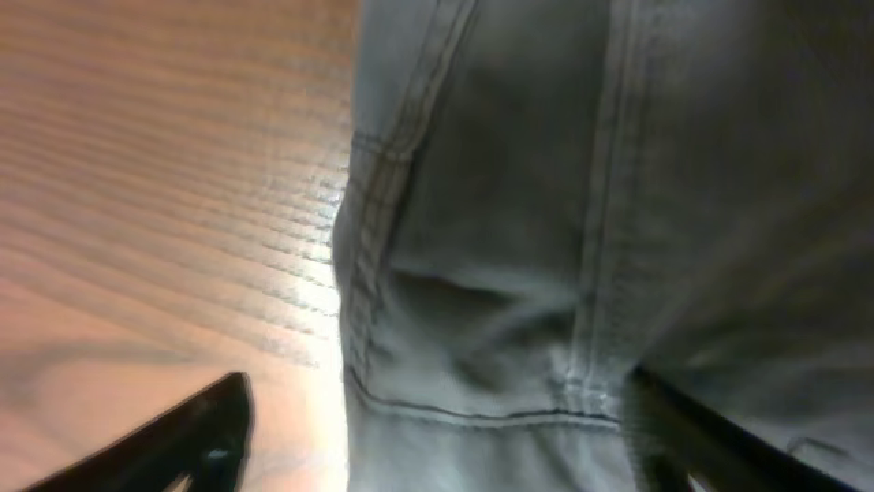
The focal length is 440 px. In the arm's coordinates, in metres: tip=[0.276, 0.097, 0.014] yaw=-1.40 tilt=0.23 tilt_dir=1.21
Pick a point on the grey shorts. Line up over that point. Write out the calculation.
Grey shorts: at (605, 219)
Where the gripper would land: (448, 356)
Gap right in the picture: about 0.034 m
Gap up in the picture: about 0.038 m
Picture right, in the arm's axes = (cos(yaw), sin(yaw)) = (cos(-1.40), sin(-1.40)) = (0.170, -0.985)
Picture up, in the arm's axes = (-sin(yaw), cos(yaw)) = (0.985, 0.170)
Move = gap right * picture right + gap up * picture up = 0.034 * (0.170, -0.985) + 0.038 * (0.985, 0.170) = (0.043, -0.027) m
Target = tip + move = (0.276, 0.097) + (0.043, -0.027) = (0.319, 0.070) m
Length of the move = sqrt(0.043^2 + (-0.027)^2) = 0.051 m
Lined up before moving (within 0.02 m)? 0.051 >= 0.02, so no
